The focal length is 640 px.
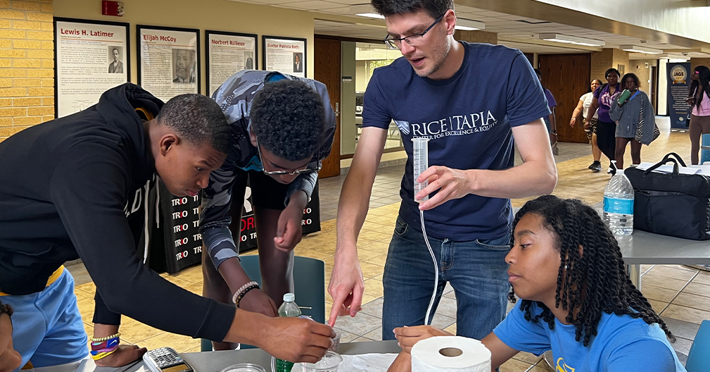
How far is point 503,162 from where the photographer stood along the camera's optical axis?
2.14 metres

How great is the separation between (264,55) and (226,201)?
5700mm

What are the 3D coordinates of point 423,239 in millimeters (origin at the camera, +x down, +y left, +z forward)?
(179, -229, 2145)

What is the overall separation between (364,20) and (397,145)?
14.6ft

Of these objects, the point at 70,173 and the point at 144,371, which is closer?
the point at 70,173

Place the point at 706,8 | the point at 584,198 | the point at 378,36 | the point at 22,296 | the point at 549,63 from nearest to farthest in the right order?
1. the point at 22,296
2. the point at 584,198
3. the point at 378,36
4. the point at 706,8
5. the point at 549,63

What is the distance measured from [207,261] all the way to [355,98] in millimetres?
9210

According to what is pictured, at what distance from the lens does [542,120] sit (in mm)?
2004

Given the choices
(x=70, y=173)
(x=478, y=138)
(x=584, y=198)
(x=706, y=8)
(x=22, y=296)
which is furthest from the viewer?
(x=706, y=8)

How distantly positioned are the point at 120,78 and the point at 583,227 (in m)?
5.45

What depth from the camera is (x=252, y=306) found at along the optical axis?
6.42 feet

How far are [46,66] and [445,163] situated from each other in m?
4.35

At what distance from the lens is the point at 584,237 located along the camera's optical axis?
1.61 metres

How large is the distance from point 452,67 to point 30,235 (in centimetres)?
130

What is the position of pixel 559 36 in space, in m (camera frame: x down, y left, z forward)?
(-2.79, -3.81, 12.08)

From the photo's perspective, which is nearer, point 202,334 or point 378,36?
point 202,334

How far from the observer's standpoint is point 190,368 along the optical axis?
5.41 ft

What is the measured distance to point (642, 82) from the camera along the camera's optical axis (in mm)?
22498

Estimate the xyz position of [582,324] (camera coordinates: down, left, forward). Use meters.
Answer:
(0.34, -0.56, 1.59)

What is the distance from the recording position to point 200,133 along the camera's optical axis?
155 centimetres

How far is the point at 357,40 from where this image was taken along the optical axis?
1139 centimetres

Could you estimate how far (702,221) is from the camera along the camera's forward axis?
3238mm

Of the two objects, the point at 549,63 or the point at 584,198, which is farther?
the point at 549,63
